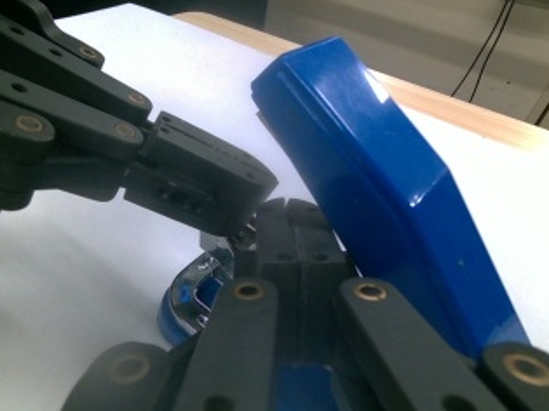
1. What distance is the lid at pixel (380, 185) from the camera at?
Roughly 7.4 centimeters from the viewpoint.
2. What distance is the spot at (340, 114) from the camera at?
Roughly 7.7 centimeters from the viewpoint.
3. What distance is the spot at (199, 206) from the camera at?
Roughly 10.8 centimeters from the viewpoint.
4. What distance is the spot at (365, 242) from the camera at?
Roughly 7.9 centimeters from the viewpoint.
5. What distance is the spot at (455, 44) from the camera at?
Roughly 118.3 centimeters from the viewpoint.
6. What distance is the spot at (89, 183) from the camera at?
Roughly 8.9 centimeters from the viewpoint.
